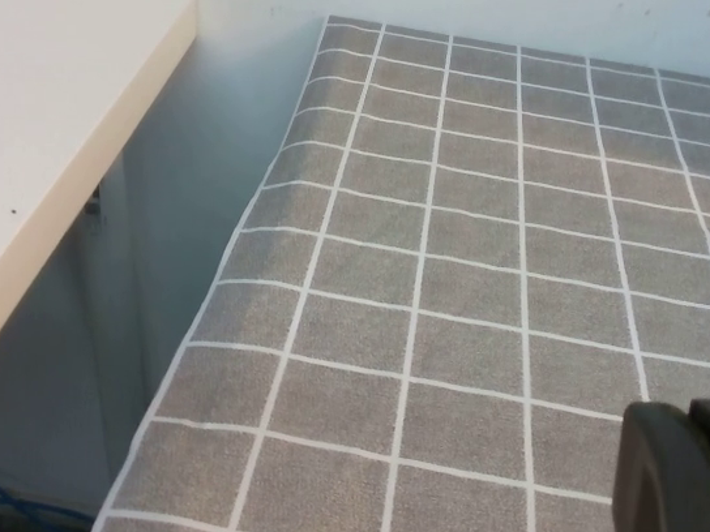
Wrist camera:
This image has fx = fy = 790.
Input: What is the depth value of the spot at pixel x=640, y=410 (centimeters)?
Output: About 10.7 cm from the camera.
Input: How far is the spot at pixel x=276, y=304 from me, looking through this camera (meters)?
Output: 0.347 m.
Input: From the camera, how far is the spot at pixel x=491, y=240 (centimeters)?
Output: 40.1 cm.
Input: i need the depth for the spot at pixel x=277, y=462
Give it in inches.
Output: That's 11.2 in.
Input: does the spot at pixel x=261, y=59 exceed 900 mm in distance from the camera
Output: no
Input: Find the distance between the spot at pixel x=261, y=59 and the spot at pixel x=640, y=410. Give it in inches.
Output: ~21.8 in
